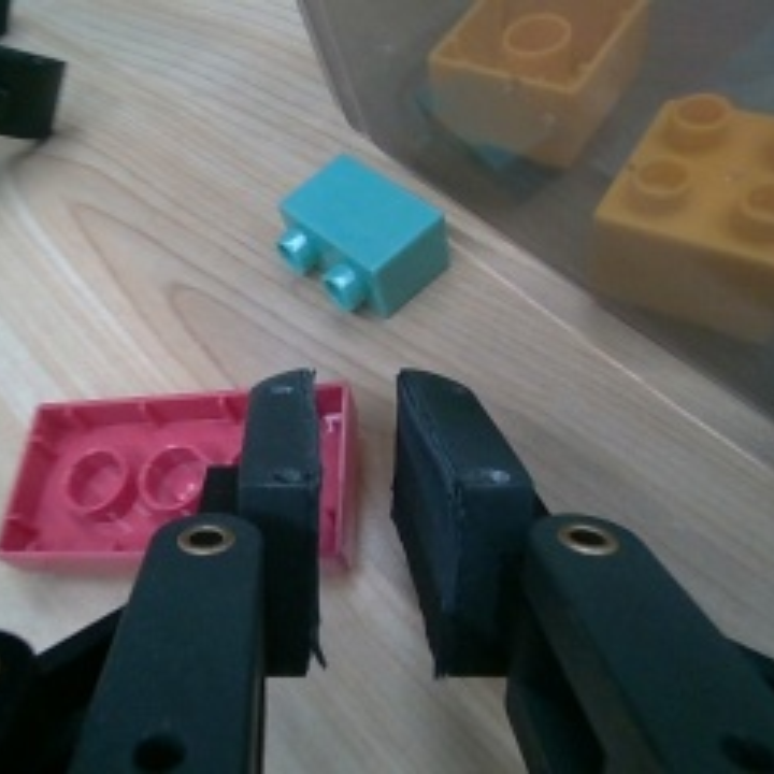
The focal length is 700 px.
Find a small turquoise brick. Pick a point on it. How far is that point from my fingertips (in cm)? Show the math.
Where the fingertips would meet: at (353, 427), depth ≈ 11.2 cm
Small turquoise brick: at (362, 233), depth ≈ 13.9 cm
Forward = object depth − fingertip depth = 13.9 − 11.2 = 2.7 cm
Right of the fingertips ≈ 0.4 cm
Down from the fingertips ≈ -3.7 cm
Straight-line distance = √(forward² + right² + down²) = √(2.7² + 0.4² + (-3.7)²) = 4.6 cm
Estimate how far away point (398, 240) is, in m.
0.136
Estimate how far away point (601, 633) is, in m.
0.058
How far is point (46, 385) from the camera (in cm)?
16.1
